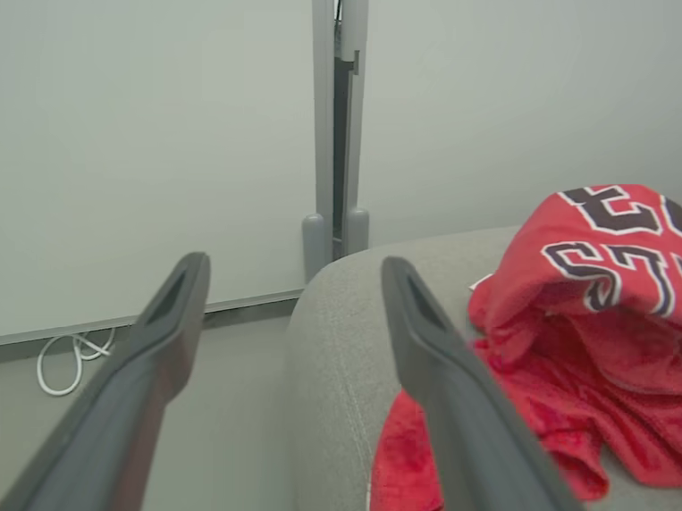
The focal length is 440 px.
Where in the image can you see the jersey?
(677, 266)

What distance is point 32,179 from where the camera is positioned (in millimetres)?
586

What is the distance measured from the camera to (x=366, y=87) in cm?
65.4

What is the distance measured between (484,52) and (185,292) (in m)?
0.703

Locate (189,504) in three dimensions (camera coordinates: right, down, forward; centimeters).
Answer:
(-20.8, 34.2, 58.1)

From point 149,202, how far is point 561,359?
593 millimetres

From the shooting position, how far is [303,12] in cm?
57.1

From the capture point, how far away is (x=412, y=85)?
26.30 inches

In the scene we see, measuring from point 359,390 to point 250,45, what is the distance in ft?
1.573

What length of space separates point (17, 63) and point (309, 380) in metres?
0.537

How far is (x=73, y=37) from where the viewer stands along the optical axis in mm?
509

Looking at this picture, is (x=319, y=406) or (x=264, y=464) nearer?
(x=319, y=406)

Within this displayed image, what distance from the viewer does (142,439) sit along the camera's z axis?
0.218 feet

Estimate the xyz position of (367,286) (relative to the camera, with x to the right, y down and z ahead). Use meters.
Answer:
(0.025, 0.029, 0.421)

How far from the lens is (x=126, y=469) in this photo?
2.36 inches

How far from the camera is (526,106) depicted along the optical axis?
739 mm

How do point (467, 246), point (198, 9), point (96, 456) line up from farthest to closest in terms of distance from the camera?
point (198, 9)
point (467, 246)
point (96, 456)

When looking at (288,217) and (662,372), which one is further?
(288,217)
